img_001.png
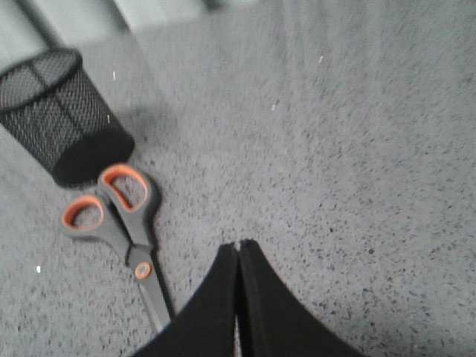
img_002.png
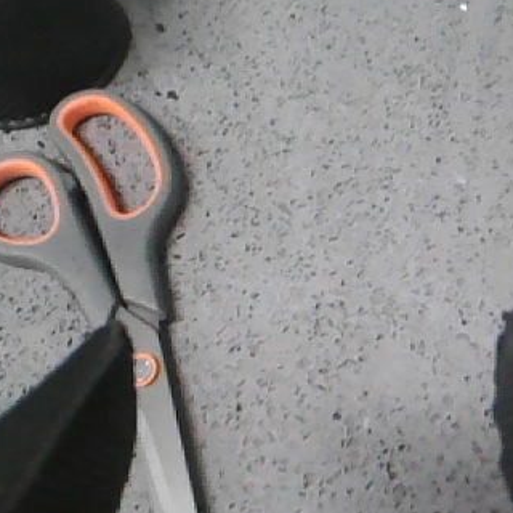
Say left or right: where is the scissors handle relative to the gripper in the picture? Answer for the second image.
left
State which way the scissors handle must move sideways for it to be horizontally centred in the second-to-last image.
right
